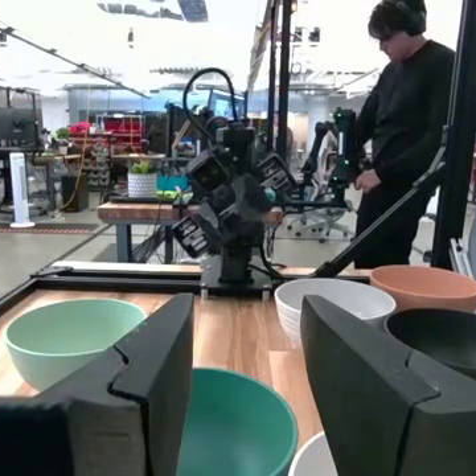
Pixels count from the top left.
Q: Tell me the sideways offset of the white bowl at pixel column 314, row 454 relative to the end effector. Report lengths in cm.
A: Right 5.3 centimeters
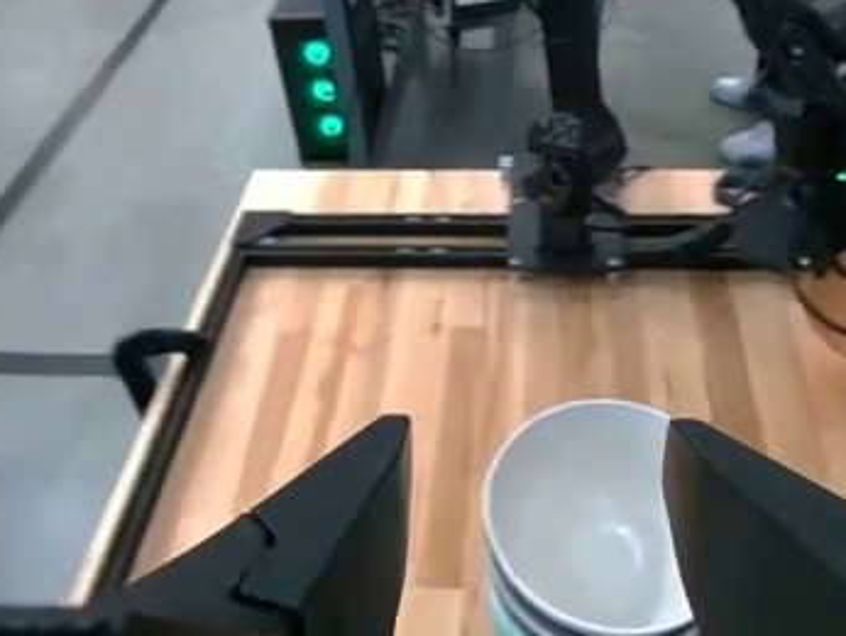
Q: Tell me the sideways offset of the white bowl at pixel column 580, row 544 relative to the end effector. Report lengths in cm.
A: Right 5.4 centimeters
